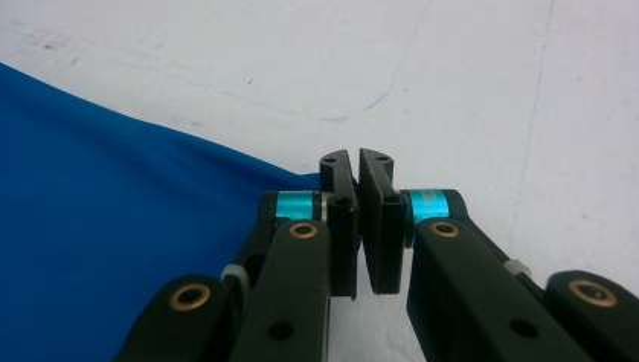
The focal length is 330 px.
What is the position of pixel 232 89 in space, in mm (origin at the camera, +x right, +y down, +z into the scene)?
(-50, -52, 189)

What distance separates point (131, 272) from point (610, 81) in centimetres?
24.5

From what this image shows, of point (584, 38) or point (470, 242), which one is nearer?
point (470, 242)

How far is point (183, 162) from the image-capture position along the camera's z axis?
156 mm

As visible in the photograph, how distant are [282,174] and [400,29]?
0.126 meters

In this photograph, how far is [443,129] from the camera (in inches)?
6.37

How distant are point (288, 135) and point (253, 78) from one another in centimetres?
4.9

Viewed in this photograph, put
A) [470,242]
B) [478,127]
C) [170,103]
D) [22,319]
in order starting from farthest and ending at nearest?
1. [170,103]
2. [478,127]
3. [22,319]
4. [470,242]

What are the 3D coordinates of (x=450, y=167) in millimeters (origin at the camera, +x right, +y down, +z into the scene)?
(60, -6, 151)

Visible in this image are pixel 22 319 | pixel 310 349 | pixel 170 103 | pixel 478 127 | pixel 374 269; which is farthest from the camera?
pixel 170 103

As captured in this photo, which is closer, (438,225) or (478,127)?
(438,225)

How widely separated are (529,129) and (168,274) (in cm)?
17.3

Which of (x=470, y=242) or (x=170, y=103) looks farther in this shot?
(x=170, y=103)

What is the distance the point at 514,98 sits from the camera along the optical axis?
0.553 ft

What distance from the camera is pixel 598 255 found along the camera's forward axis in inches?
4.93

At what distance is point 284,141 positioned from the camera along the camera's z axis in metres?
0.166

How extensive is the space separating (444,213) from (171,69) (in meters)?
0.187

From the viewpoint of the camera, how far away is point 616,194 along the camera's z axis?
0.137 m

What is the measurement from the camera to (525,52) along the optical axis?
18.5cm

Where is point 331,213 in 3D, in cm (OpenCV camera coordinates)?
(0.3, 0.8, 8.4)

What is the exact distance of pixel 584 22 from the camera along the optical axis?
194 mm

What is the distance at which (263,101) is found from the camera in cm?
18.2

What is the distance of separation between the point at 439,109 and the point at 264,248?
0.426ft
